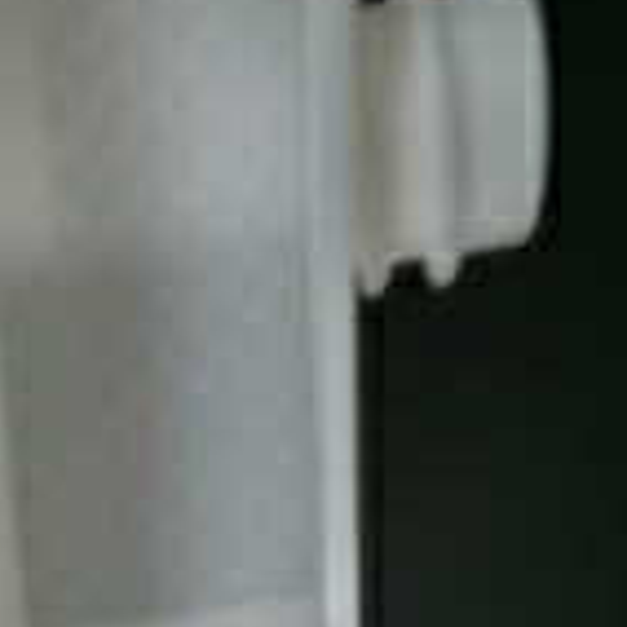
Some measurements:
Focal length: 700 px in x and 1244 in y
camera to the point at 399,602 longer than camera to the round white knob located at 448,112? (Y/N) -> Y
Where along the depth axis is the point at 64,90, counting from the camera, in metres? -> 0.121 metres
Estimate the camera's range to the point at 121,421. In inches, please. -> 5.3 inches
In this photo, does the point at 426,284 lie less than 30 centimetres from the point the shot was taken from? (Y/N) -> Y
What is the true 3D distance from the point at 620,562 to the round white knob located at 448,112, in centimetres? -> 8.4 centimetres
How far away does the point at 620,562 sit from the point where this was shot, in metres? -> 0.148 metres
